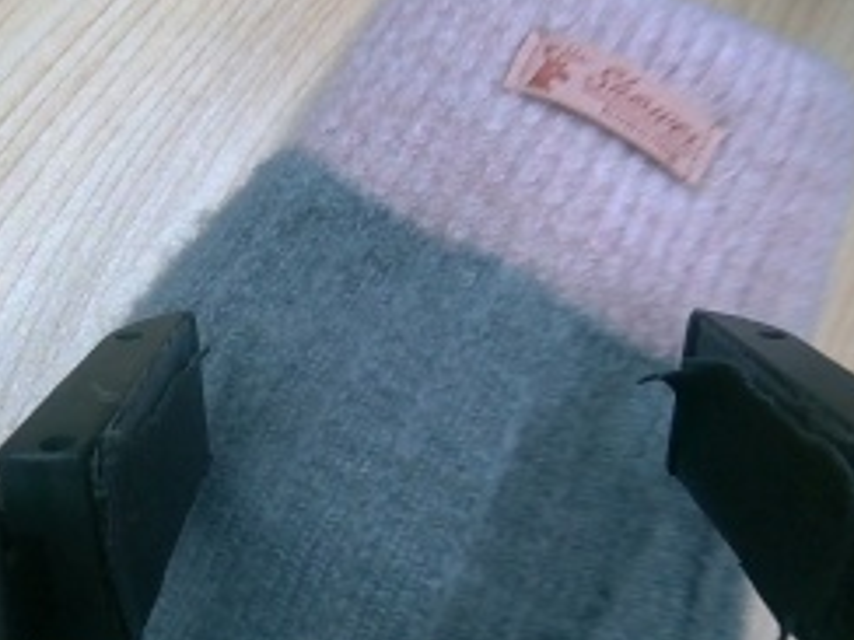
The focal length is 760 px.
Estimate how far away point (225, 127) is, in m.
0.148
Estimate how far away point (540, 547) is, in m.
0.112
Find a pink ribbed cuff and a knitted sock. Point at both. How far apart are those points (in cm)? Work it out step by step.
Pink ribbed cuff: pixel (509, 176), depth: about 14.4 cm
Knitted sock: pixel (442, 627), depth: about 10.6 cm
Offset in the image plane: about 7.5 cm
Depth offset = 14.4 - 10.6 = 3.8 cm
Total distance = sqrt(offset in the image plane^2 + depth offset^2) = sqrt(7.5^2 + 3.8^2) = 8.4 cm
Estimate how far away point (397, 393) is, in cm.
11.9
